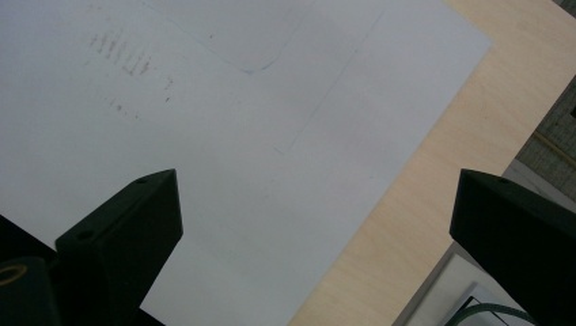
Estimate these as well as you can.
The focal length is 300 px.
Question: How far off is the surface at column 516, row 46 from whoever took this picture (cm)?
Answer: Estimated at 33.3cm.

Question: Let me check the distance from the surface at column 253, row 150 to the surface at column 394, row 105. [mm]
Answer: About 165mm apart.

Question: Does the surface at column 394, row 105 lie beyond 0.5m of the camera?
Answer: No.

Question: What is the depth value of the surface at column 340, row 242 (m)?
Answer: It's 0.330m away.

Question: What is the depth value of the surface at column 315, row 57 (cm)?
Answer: It's roughly 32.7cm from the lens.

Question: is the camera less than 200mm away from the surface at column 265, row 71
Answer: No.

